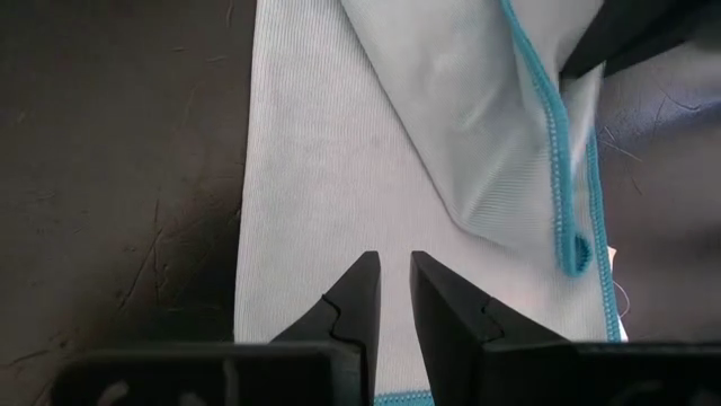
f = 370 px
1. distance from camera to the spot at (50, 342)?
about 11.1 cm
